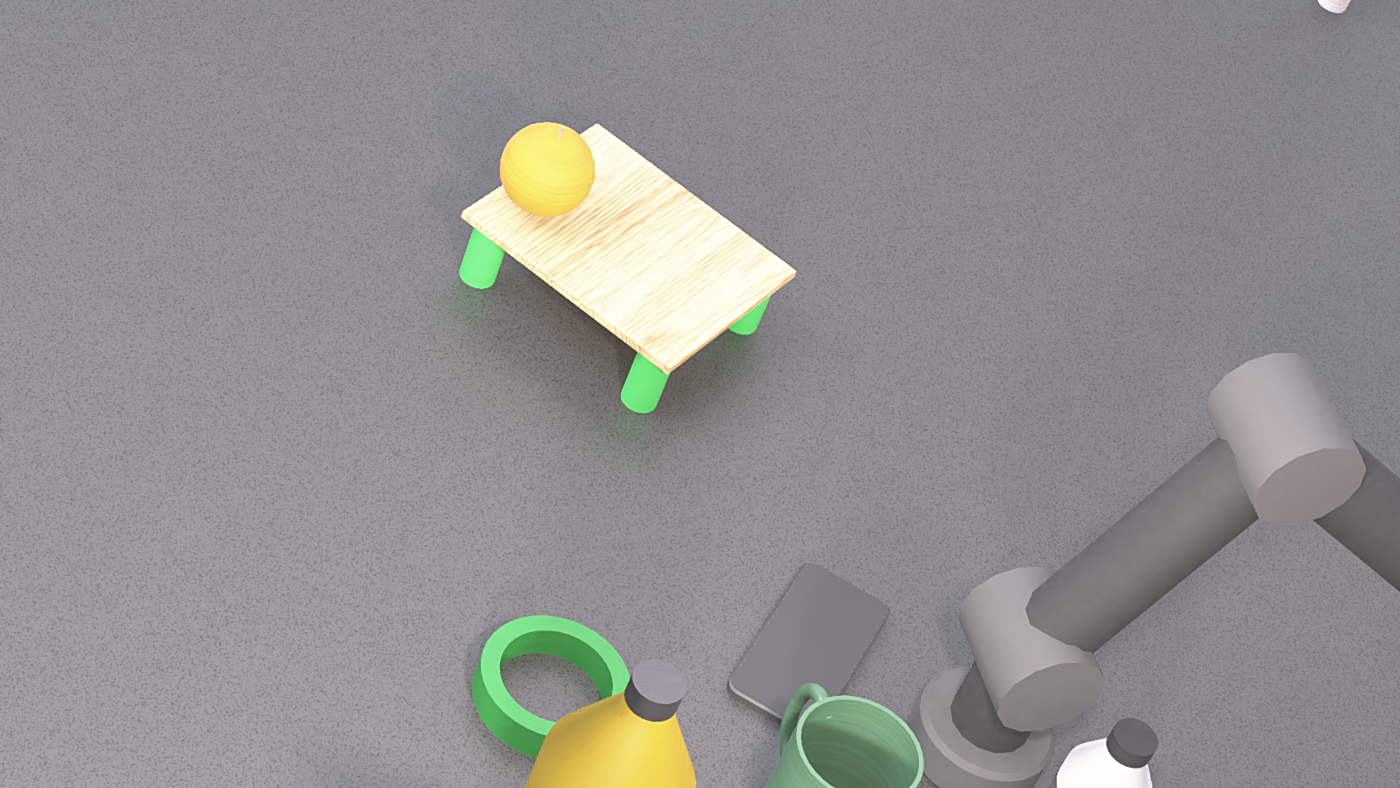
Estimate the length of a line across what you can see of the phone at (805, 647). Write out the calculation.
True span ≈ 6.9 cm
Edge pixels: (765, 623), (852, 676)
Span in the image = sqrt((852 - 765)^2 + (676 - 623)^2) = 102 px
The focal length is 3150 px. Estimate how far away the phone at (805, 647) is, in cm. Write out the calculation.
Depth = focal length * true span / span in the image = 3150 * 6.9 / 102 = 213.1 cm
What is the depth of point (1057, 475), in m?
2.35
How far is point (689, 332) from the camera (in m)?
2.25
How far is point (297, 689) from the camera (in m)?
2.00
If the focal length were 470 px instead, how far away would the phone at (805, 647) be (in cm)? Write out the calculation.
Depth = focal length * true span / span in the image = 470 * 6.9 / 102 = 31.8 cm
